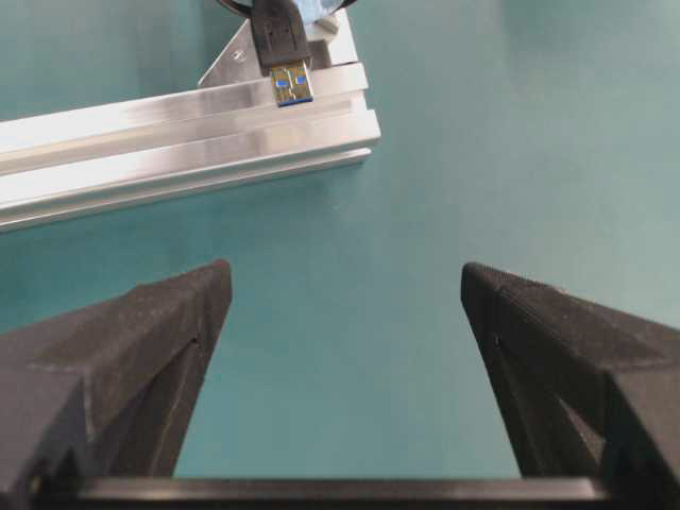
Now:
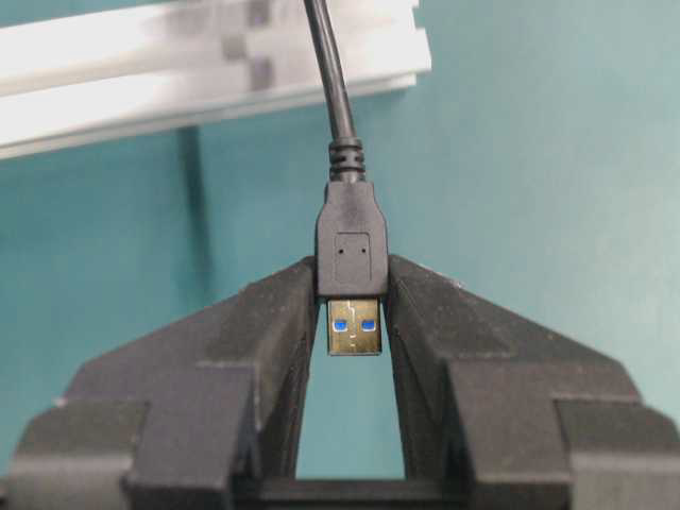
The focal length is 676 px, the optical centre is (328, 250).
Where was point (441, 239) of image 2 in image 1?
[402, 283]
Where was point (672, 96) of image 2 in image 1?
[582, 163]
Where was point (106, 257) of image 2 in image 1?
hidden
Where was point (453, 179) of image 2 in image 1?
[408, 233]
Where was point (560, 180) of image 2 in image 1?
[497, 232]
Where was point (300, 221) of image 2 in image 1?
[282, 271]
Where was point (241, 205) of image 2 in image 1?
[233, 259]
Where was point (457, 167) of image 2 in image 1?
[411, 224]
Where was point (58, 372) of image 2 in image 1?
moved
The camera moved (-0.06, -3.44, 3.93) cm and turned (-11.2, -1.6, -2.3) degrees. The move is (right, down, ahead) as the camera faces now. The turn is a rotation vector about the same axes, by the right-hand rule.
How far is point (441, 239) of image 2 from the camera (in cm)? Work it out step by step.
Match in image 1: (402, 283)
Lens distortion: small
With the camera's turn undone = (402, 283) rotated by (11.2, 1.6, 2.3) degrees = (423, 153)
Disparity in y = 153 - 239 = -86 px
Pixels from centre = 153 - 250 = -97 px
Depth = (focal length * move down - pixels from centre * move ahead) / disparity = (676 * (-3.44) - (-97) * 3.93) / (-86) = (-2325.44 - (-381.21)) / (-86) = -1944.23 / (-86) = 22.6 cm
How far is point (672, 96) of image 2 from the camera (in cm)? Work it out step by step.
Match in image 1: (582, 163)
Lens distortion: small
With the camera's turn undone = (582, 163) rotated by (11.2, 1.6, 2.3) degrees = (622, 33)
Disparity in y = 33 - 96 = -63 px
Pixels from centre = 33 - 250 = -217 px
Depth = (focal length * move down - pixels from centre * move ahead) / disparity = (676 * (-3.44) - (-217) * 3.93) / (-63) = (-2325.44 - (-852.81)) / (-63) = -1472.63 / (-63) = 23.4 cm
